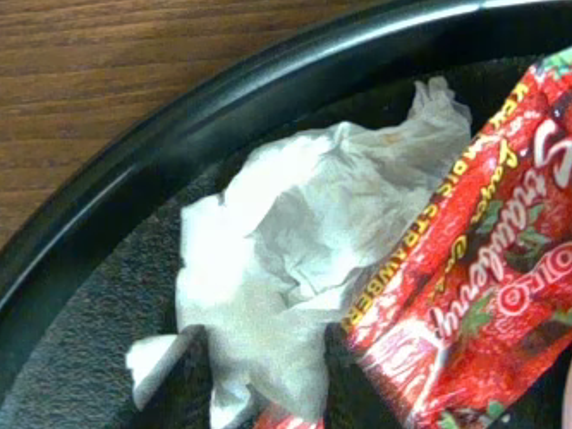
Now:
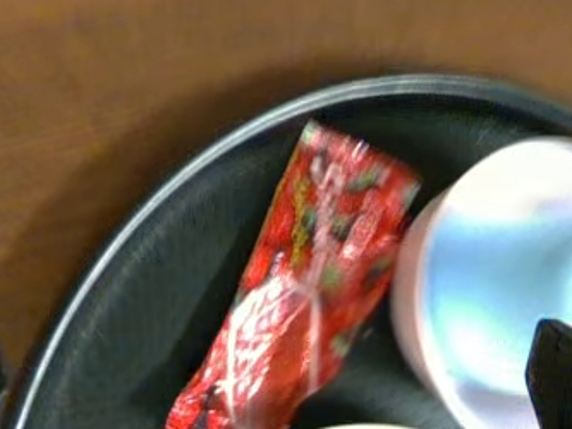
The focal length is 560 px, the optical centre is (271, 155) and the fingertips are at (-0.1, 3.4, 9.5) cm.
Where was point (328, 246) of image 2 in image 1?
[493, 273]
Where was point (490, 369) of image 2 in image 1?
out of view
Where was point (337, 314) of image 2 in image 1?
[467, 380]
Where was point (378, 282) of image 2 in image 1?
[550, 345]
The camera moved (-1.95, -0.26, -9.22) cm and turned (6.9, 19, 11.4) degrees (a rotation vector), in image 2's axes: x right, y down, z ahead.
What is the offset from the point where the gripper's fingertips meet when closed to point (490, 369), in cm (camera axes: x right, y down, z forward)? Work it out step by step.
Same point in image 1: out of view, so can't triangulate
Depth ≈ 21.2 cm
Right of the camera = (x − centre x) × depth / focal length = (490 − 271) × 21.2 / 560 = 8.3 cm
Down from the camera = (y − centre y) × depth / focal length = (369 − 155) × 21.2 / 560 = 8.1 cm
From the fingertips = (right, down, depth) − fingertips = (8.3, 8.1, 21.2) − (-0.1, 3.4, 9.5) = (8.4, 4.7, 11.7) cm
Between the fingers? no
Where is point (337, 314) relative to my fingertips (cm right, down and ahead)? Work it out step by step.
Same point in image 1: (467, 380)
Lens distortion: small
Without the rotation = (467, 380) rotated by (-6.9, -19, -11.4) degrees = (325, 418)
Disparity in y = 418 − 314 = 104 px
Pixels from centre = 418 − 155 = 263 px
Depth = (focal length × move down − pixels from centre × move ahead) / disparity = (560 × (-0.26) − 263 × (-9.22)) / 104 = (-145.6 − (-2424.86)) / 104 = 2279.26 / 104 = 21.9 cm
Right of the camera = (x − centre x) × depth / focal length = (337 − 271) × 21.9 / 560 = 2.6 cm
Down from the camera = (y − centre y) × depth / focal length = (314 − 155) × 21.9 / 560 = 6.2 cm
From the fingertips = (right, down, depth) − fingertips = (2.6, 6.2, 21.9) − (-0.1, 3.4, 9.5) = (2.7, 2.8, 12.4) cm
Between the fingers? no
